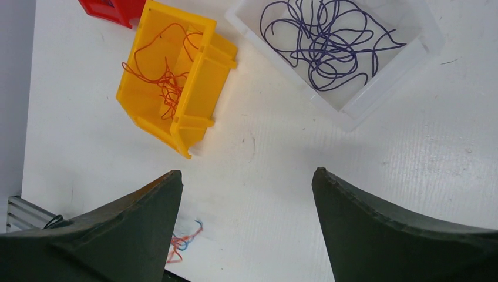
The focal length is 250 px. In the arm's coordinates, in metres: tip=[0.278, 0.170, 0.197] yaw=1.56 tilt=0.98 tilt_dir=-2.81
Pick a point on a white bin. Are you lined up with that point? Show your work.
White bin: pixel (358, 105)
Spot straight below the gripper: (310, 157)
Gap right in the image ≈ 0.057 m
Gap up in the image ≈ 0.055 m
Image right, in the arm's axes = (cos(yaw), sin(yaw)) = (cos(1.56), sin(1.56)) = (0.011, 1.000)
Image up, in the arm's axes = (-sin(yaw), cos(yaw)) = (-1.000, 0.011)
Move = gap right * image right + gap up * image up = 0.057 * (0.011, 1.000) + 0.055 * (-1.000, 0.011) = (-0.054, 0.058) m
New position = tip + move = (0.278, 0.170) + (-0.054, 0.058) = (0.224, 0.228) m
Length of the move = sqrt((-0.054)^2 + 0.058^2) = 0.079 m
Lined up (within 0.02 m)? 0.079 >= 0.02, so no
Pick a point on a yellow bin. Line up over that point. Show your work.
Yellow bin: pixel (180, 130)
Spot straight below the gripper: (310, 157)
Gap right in the image ≈ -0.146 m
Gap up in the image ≈ 0.033 m
Image right, in the arm's axes = (cos(yaw), sin(yaw)) = (cos(1.56), sin(1.56)) = (0.011, 1.000)
Image up, in the arm's axes = (-sin(yaw), cos(yaw)) = (-1.000, 0.011)
Move = gap right * image right + gap up * image up = -0.146 * (0.011, 1.000) + 0.033 * (-1.000, 0.011) = (-0.035, -0.146) m
New position = tip + move = (0.278, 0.170) + (-0.035, -0.146) = (0.243, 0.024) m
Length of the move = sqrt((-0.035)^2 + (-0.146)^2) = 0.150 m
Lined up before the move (within 0.02 m)? 0.150 >= 0.02, so no
